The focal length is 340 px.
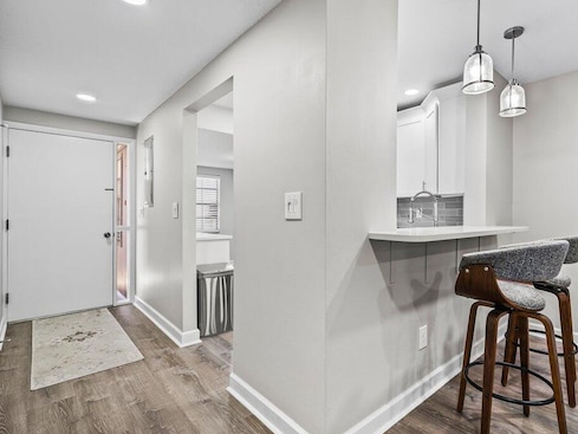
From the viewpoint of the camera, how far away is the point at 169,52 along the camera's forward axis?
8.06ft

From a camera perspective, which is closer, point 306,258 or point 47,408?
point 306,258

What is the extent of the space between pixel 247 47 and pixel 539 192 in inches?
107

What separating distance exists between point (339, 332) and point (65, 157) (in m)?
3.88

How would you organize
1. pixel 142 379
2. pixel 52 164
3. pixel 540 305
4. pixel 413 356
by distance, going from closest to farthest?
1. pixel 540 305
2. pixel 413 356
3. pixel 142 379
4. pixel 52 164

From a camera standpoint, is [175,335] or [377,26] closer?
[377,26]

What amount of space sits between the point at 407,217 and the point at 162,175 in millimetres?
2528

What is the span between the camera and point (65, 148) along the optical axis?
408cm

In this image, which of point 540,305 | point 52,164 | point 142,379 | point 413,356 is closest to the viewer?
point 540,305

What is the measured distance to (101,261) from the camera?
4.26m

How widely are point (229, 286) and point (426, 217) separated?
2062mm

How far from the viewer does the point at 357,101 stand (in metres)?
1.59

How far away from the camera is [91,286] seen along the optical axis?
4.22 m

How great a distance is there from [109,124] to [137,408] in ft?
11.0

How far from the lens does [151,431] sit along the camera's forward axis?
1854 mm

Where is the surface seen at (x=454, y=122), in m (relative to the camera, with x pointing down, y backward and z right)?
(-0.81, -2.79, 1.42)

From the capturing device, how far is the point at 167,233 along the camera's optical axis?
3.39 meters

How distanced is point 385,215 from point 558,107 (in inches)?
89.7

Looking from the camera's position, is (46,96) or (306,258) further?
(46,96)

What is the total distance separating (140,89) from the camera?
3.17 meters

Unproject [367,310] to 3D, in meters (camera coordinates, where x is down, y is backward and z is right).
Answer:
(0.45, -1.62, 0.38)

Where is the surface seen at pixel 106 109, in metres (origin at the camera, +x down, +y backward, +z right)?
(-1.11, -3.78, -1.86)

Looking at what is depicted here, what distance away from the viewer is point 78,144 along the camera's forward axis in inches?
163
